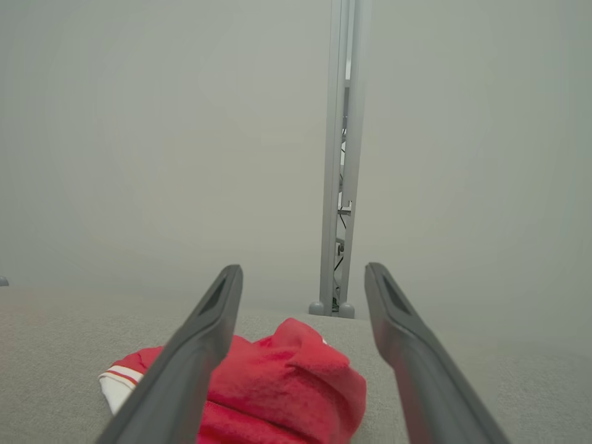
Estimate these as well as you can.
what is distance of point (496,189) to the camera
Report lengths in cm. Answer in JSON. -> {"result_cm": 62.0}
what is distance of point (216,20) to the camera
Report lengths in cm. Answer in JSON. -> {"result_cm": 64.1}
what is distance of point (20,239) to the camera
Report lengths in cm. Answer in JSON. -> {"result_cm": 83.4}
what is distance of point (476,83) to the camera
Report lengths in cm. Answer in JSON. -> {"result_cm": 58.7}
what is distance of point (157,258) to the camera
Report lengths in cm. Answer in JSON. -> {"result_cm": 78.2}
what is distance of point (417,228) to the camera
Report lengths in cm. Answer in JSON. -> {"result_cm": 66.8}
